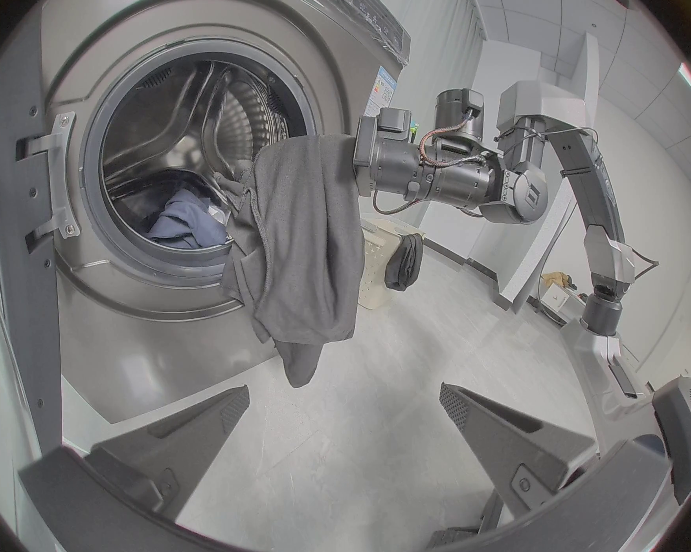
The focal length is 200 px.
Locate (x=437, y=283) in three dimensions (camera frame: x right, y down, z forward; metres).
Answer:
(0.694, 0.051, 1.460)

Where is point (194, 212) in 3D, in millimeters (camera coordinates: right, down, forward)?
(-282, -123, 319)

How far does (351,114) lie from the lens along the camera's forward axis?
0.301 m

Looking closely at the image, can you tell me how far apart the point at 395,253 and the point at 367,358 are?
38.4 cm

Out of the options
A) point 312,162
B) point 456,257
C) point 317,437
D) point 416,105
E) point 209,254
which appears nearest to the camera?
point 312,162

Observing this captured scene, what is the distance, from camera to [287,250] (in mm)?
205

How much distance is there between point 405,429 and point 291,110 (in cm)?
73.6

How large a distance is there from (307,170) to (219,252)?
240 millimetres

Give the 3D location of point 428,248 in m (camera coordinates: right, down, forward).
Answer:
(1.021, -0.343, 2.407)

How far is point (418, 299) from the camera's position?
1.139 m

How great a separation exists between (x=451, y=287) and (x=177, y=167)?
5.599 feet

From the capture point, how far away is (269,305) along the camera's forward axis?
0.234m

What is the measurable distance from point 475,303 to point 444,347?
785 millimetres

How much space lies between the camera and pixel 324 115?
10.89 inches

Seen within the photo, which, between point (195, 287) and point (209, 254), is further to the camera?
point (209, 254)

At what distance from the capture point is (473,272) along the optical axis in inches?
87.25

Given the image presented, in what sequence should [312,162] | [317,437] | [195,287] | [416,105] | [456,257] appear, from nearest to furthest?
[312,162], [195,287], [317,437], [416,105], [456,257]

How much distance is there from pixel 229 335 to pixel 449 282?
5.409ft

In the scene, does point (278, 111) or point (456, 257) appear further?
point (456, 257)

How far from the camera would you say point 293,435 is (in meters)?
0.367

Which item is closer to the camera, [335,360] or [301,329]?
[301,329]

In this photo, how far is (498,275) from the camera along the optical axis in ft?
6.580

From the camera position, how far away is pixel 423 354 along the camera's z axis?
0.742 m
